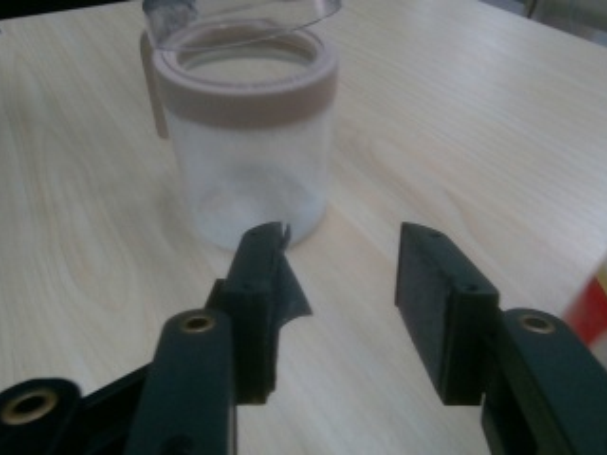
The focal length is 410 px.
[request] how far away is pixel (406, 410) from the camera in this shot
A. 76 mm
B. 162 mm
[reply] B
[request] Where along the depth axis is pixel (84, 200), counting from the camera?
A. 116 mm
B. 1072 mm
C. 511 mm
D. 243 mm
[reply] D
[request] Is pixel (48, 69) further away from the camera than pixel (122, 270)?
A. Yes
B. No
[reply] A
